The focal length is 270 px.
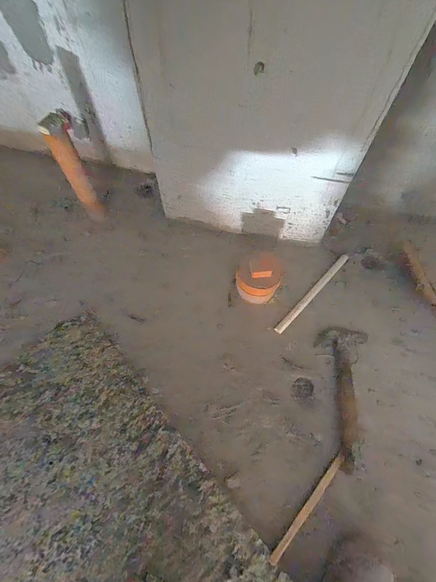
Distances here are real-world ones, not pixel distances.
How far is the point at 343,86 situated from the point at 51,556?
100.7 cm

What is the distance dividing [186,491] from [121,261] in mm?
596

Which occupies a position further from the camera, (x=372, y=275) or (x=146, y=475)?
(x=372, y=275)

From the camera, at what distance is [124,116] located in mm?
852

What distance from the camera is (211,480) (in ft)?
1.802

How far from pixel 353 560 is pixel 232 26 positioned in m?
0.943

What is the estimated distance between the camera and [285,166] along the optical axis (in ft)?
2.104

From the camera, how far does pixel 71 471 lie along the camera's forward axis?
0.557 m

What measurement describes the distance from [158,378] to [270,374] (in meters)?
0.272

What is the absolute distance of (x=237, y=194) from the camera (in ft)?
2.424

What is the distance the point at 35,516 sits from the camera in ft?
1.700

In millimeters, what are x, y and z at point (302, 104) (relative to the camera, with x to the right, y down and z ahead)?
(165, -365, 525)

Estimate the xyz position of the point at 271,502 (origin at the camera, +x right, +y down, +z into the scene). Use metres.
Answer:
(0.106, 0.420, 0.534)

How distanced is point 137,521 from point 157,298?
485mm

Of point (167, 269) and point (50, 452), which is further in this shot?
point (167, 269)

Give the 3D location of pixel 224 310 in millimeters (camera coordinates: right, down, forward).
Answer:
(19, 54, 732)

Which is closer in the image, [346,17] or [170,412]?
[346,17]

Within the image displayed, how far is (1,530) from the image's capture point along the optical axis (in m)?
0.506

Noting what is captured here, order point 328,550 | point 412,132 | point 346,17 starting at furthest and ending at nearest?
point 412,132
point 328,550
point 346,17

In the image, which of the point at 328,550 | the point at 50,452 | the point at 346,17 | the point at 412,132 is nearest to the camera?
the point at 346,17

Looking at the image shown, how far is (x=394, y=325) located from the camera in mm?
711

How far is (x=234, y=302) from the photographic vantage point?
0.743m

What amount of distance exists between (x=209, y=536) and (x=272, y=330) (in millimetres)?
438
